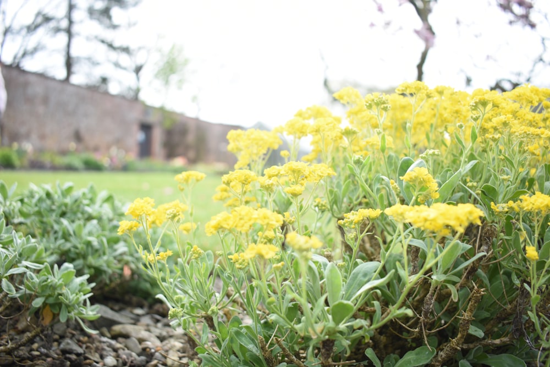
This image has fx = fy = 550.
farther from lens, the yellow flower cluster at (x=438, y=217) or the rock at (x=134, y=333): the rock
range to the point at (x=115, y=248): 85.5 cm
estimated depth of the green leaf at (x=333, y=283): 47.9 cm
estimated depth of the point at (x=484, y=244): 56.3 cm
